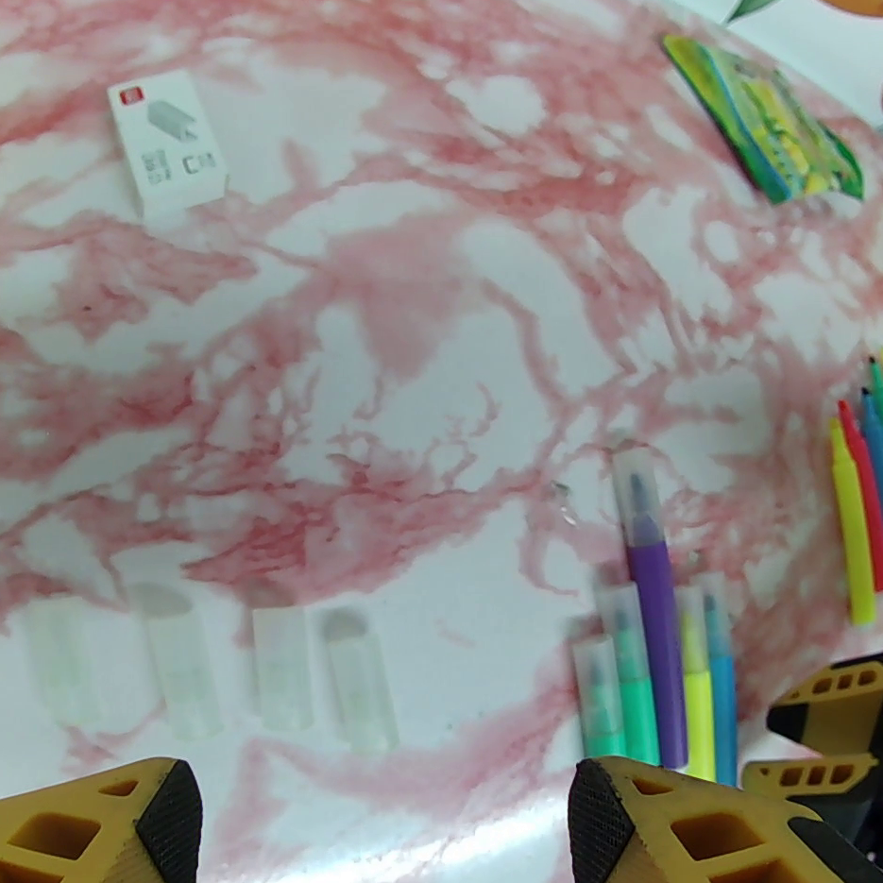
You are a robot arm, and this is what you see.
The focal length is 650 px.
<question>Operator check: the small white box at 178,167 left or right of TCP?
(A) right
(B) left</question>
<answer>B</answer>
<question>To aim at the green snack packet, where should the TCP go, across and up or down?
(A) 269 mm right, 131 mm down
(B) 269 mm right, 131 mm up
(C) 269 mm left, 131 mm up
(D) 269 mm left, 131 mm down</question>
<answer>B</answer>
<question>Horizontal alignment with the yellow pen at 858,570 requires moving which way, left or right?
(A) right
(B) left</question>
<answer>A</answer>
<question>distance gripper fingertips→the green pen at 879,392?
(A) 405 mm
(B) 873 mm</question>
<answer>A</answer>
<question>In the wrist cam, what up/down offset separates the end effector's pointing axis from the small white box at 178,167?
(A) 89 mm down
(B) 89 mm up</question>
<answer>B</answer>
